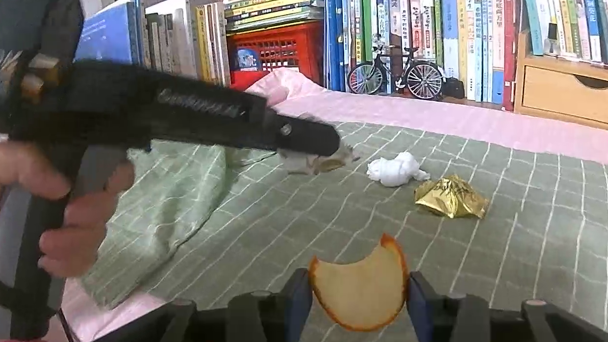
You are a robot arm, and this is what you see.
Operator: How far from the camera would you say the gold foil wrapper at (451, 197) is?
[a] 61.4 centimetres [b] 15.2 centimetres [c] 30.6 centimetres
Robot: c
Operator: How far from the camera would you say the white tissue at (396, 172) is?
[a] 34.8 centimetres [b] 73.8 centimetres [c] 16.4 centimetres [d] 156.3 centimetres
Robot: a
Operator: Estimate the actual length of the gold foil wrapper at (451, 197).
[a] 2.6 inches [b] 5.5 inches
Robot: a
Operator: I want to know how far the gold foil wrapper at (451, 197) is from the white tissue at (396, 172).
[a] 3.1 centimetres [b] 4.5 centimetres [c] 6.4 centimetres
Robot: c
